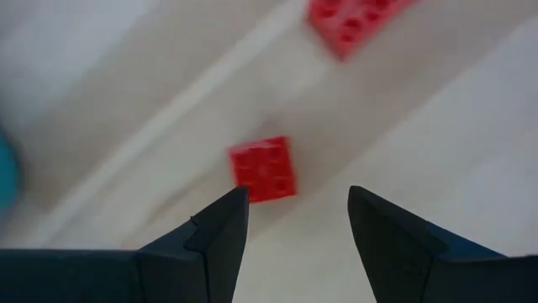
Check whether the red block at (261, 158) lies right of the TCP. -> No
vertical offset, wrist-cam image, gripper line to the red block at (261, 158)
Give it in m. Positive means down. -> -0.005
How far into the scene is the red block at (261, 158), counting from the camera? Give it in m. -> 0.141
